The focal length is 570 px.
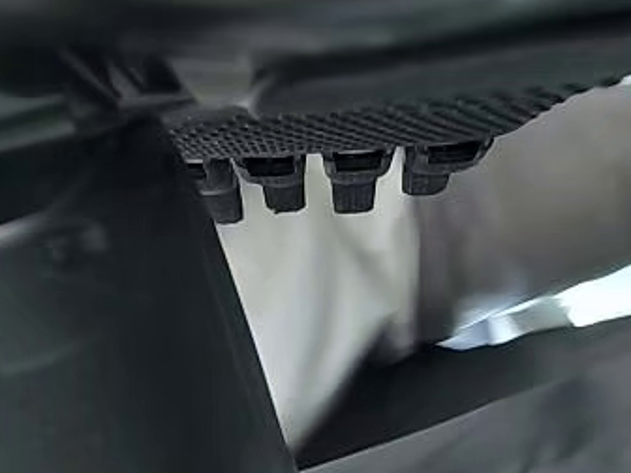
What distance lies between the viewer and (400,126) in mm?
77

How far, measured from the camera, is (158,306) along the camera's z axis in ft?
0.17

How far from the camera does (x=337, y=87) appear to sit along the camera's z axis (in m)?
0.06

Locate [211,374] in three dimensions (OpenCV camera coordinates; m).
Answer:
(-0.011, 0.014, 0.058)

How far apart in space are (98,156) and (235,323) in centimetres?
2.5

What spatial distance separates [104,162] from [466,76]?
3.5cm

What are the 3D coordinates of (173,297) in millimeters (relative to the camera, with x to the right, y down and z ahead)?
(-14, 6, 55)

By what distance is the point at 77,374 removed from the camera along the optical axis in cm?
4.8

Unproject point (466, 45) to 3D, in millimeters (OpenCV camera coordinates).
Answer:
(13, -17, 54)

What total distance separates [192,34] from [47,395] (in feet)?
0.11

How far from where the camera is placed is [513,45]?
0.180 feet

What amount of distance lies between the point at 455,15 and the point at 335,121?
26 millimetres

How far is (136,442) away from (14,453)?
0.034 feet

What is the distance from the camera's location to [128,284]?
0.05m

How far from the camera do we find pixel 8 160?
0.05m

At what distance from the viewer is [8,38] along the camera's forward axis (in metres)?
0.05

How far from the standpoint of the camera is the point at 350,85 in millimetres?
58
